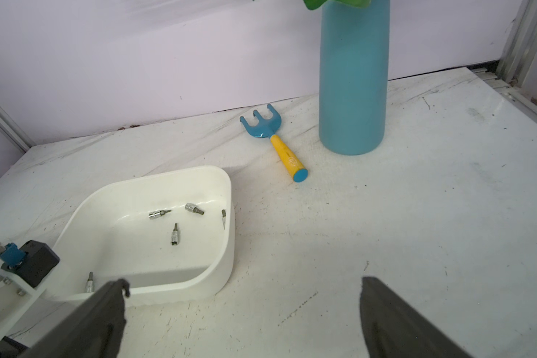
<question>If the gripper stays perfectly still, does the blue vase located at 353,28 have to move to the right to line up with it? Reply YES or NO.</question>
<answer>NO</answer>
<question>Suppose the gripper extends 200 mm forward. Do the fingertips end up short of the point level with the yellow handle located at 298,171? Reply YES or NO.</question>
<answer>YES</answer>
<question>Are my jaws positioned on the right of the yellow handle located at 298,171? Reply YES or NO.</question>
<answer>NO</answer>
<question>Ignoring left and right, is the blue vase located at 353,28 up or down from the yellow handle located at 298,171 in the picture?</question>
<answer>up</answer>
